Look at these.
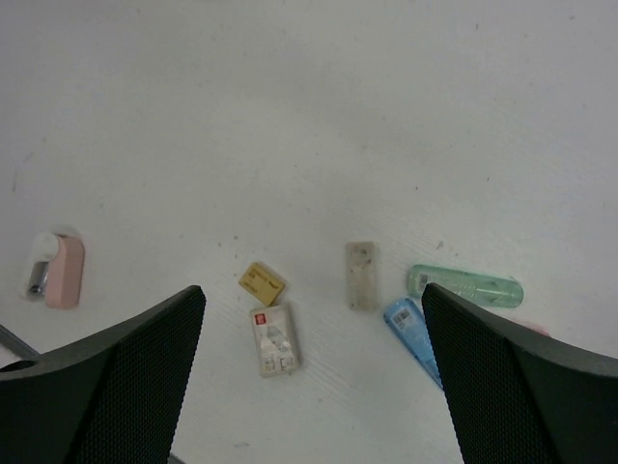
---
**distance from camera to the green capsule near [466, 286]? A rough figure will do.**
That's 29 cm.

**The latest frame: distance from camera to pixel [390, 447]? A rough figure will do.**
It's 30 cm away.

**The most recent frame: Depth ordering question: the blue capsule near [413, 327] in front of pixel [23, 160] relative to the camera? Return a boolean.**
True

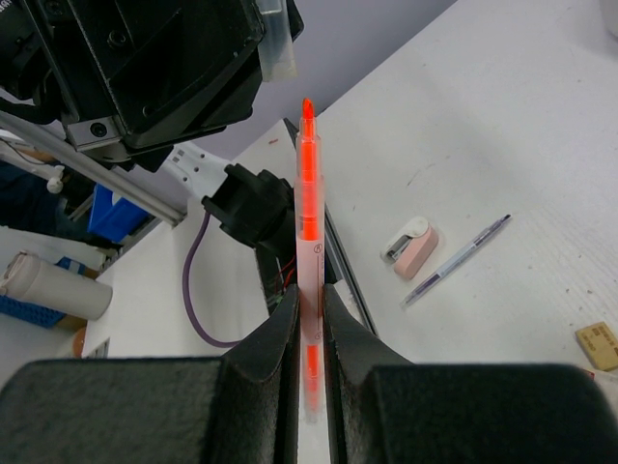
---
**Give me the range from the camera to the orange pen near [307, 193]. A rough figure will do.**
It's roughly 12 cm from the lens.

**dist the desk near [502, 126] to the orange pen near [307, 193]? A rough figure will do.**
That's roughly 40 cm.

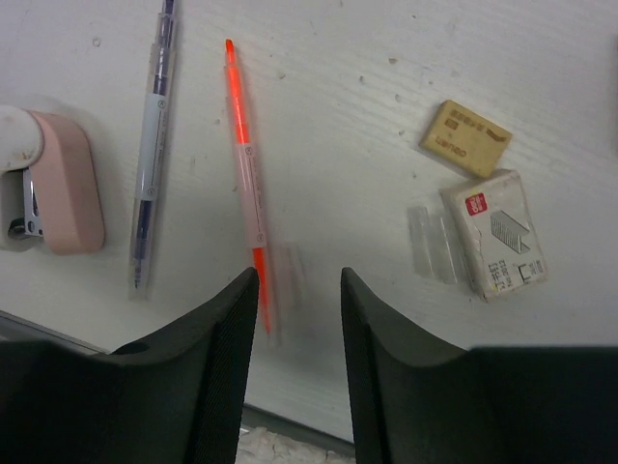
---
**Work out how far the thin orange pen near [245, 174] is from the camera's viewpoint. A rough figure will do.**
17 cm, roughly.

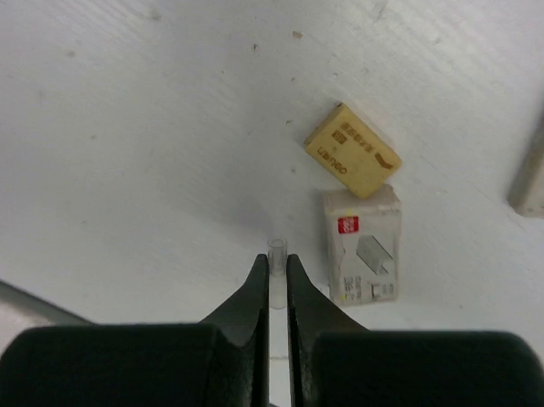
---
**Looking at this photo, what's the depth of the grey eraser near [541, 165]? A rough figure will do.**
Depth: 13 cm.

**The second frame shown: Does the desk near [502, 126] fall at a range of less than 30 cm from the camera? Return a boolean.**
False

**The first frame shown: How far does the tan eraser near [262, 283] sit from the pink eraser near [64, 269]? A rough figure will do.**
My estimate is 18 cm.

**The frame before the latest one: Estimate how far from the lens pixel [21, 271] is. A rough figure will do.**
I'd estimate 19 cm.

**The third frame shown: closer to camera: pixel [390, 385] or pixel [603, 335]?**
I'd say pixel [390, 385].

